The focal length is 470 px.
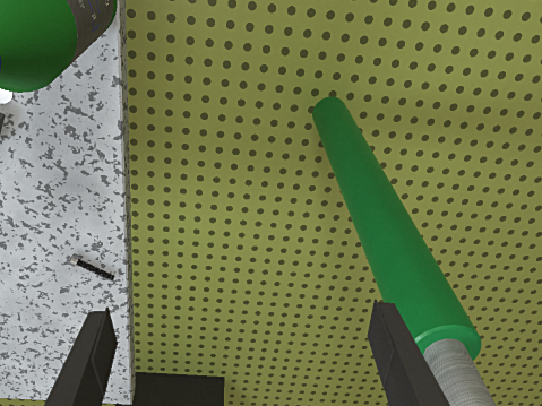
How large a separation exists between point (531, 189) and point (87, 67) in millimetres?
1378

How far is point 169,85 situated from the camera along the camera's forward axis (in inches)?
46.53

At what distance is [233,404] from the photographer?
186.3 centimetres

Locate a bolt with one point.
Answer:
(89, 267)

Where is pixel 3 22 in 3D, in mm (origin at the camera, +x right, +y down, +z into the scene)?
(-125, -85, 217)

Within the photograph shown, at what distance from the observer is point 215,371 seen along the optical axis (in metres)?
1.75

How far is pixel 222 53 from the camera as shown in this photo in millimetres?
1153

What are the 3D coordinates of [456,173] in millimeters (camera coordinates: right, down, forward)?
(525, -82, 1375)

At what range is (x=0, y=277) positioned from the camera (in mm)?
492

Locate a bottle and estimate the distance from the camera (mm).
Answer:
[17,23], 222 mm

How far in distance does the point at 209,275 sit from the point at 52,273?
1027 mm

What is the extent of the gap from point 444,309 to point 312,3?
2.640 ft

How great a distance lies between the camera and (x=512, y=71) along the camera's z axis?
1.23m

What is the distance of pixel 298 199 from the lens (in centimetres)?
138.2

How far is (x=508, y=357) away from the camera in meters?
1.81
